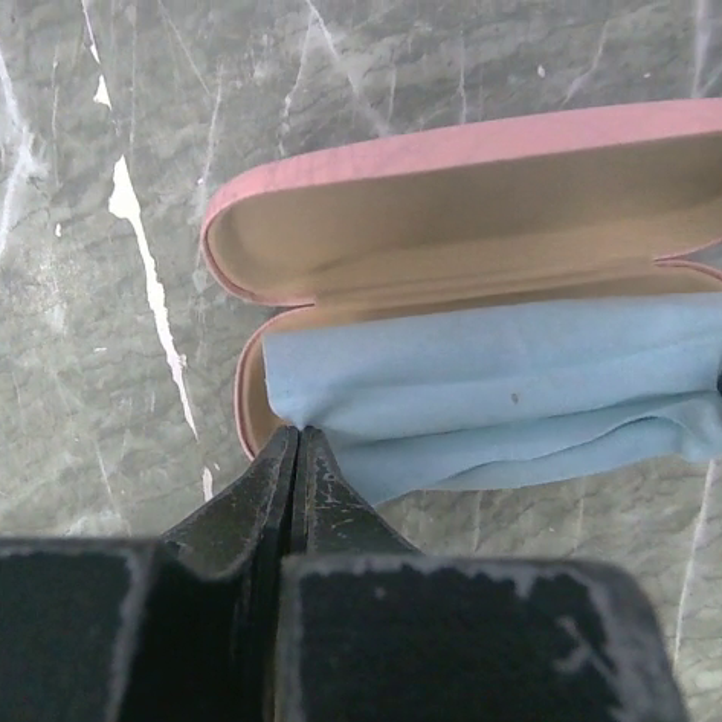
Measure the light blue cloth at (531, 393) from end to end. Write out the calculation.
Physical size ≈ 11.4 cm
Edges: (289, 422), (717, 372)
Size in pixels = √((717 - 289)² + (422 - 372)²) = 431 px
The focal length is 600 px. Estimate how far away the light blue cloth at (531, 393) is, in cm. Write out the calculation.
Distance from the camera = focal length × physical size / size in pixels = 600 × 11.4 / 431 = 15.9 cm
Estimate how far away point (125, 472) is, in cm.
21.3
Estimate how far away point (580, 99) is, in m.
0.199
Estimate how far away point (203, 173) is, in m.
0.208
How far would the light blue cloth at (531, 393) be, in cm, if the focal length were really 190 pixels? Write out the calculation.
Distance from the camera = focal length × physical size / size in pixels = 190 × 11.4 / 431 = 5.0 cm
